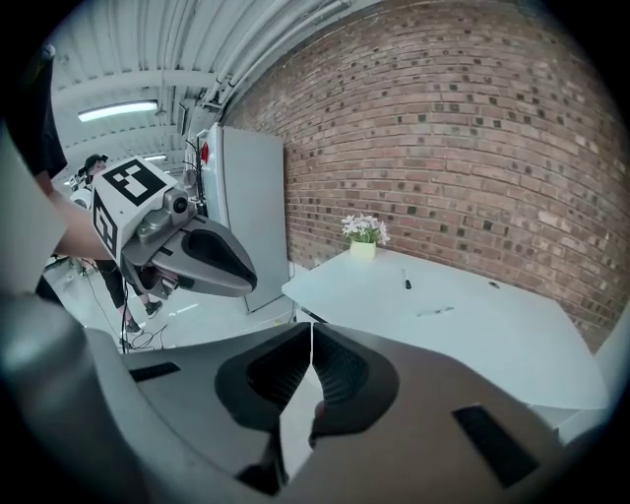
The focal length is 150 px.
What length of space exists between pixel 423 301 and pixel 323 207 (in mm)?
902

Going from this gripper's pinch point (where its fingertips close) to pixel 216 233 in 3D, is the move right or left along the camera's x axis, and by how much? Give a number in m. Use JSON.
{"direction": "left", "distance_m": 0.114}

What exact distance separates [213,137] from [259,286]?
1266 millimetres

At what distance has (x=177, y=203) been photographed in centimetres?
12.8

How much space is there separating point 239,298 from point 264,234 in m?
0.62

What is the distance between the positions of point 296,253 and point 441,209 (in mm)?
1226

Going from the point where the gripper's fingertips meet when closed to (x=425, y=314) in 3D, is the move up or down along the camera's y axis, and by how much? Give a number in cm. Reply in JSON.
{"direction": "down", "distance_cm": 13.2}

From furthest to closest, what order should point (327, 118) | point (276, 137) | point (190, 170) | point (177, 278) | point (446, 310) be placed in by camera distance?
point (190, 170)
point (276, 137)
point (327, 118)
point (446, 310)
point (177, 278)

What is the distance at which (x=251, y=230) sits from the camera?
113.9 cm

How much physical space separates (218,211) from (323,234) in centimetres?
81.8

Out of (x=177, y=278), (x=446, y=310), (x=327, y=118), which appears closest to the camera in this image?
(x=177, y=278)

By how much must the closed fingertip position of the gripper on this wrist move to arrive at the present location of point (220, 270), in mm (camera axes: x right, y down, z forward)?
(-88, -33, 30)

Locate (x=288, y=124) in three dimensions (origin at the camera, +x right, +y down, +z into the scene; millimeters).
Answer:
(-223, -1128, 1093)

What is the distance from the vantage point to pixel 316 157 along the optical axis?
3.337ft

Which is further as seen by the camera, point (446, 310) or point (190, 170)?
point (190, 170)

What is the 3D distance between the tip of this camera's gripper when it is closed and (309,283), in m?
0.42

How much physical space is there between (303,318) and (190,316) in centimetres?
145.5

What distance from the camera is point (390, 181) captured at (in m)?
0.73

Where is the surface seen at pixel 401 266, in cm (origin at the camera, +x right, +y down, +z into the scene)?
(39.9, 7.2, 62.5)

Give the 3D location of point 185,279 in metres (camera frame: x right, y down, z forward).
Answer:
(-0.124, 0.028, 0.117)

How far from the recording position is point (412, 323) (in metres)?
0.33

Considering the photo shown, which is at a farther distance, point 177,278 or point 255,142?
point 255,142

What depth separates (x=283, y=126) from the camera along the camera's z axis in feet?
3.77

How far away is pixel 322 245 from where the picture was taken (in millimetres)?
1216

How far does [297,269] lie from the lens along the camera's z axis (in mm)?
1522

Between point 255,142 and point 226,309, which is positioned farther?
point 226,309

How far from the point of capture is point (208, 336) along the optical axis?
101.7 cm
